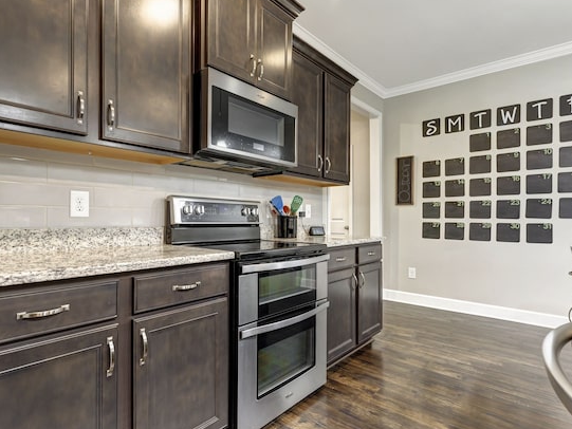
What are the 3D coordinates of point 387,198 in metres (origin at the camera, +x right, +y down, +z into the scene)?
(1.29, -0.21, 4.35)

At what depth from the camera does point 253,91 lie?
1.89 m

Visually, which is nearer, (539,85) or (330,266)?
(330,266)

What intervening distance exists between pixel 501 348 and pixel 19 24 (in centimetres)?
363

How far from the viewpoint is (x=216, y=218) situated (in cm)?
206

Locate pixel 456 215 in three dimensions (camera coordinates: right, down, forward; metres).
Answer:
(1.90, 0.01, 3.85)

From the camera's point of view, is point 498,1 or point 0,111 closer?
point 0,111

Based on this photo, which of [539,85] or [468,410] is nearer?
[468,410]

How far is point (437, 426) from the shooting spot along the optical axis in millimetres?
1738

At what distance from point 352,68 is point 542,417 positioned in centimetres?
332

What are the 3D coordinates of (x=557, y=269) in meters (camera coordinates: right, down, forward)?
(2.57, 0.53, 3.30)

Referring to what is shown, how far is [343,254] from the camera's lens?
2322 millimetres

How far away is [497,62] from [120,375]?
14.1 feet

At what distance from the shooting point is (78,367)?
103 centimetres

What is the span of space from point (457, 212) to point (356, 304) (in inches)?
81.4

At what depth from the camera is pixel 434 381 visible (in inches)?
86.5

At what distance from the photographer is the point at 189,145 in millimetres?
1671

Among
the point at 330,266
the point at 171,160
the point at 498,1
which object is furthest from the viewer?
the point at 498,1

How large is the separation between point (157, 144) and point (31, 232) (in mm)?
663

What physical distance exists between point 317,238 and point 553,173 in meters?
2.45

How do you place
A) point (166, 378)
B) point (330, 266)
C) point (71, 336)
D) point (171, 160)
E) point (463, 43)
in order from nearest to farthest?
1. point (71, 336)
2. point (166, 378)
3. point (171, 160)
4. point (330, 266)
5. point (463, 43)

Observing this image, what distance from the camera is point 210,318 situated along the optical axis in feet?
4.65

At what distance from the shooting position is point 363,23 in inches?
112
